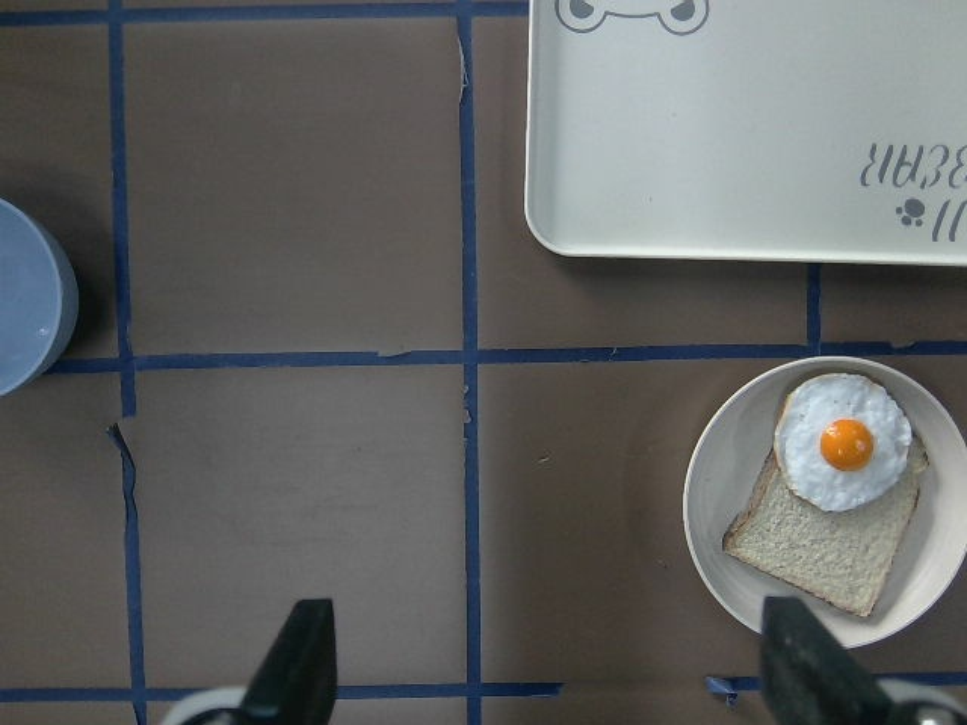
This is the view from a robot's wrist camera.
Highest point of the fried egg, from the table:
0.034 metres.
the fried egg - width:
0.089 metres.
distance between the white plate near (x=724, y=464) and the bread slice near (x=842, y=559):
0.101 metres.
